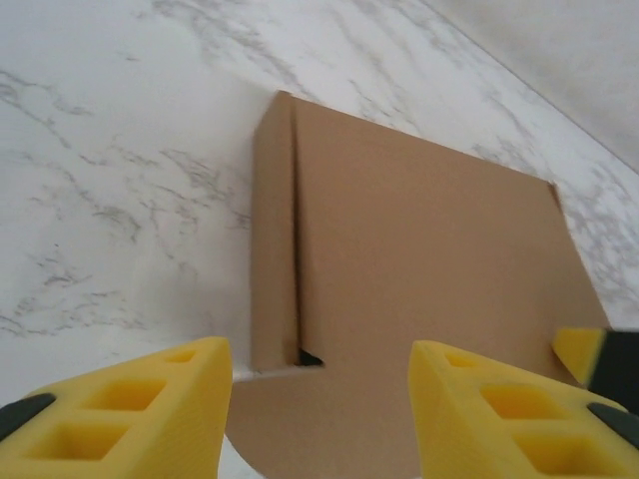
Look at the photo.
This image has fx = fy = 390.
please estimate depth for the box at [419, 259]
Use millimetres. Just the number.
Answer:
231
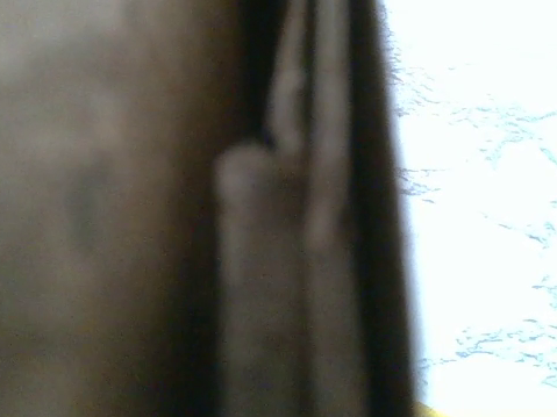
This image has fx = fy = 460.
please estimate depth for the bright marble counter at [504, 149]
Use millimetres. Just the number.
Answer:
186
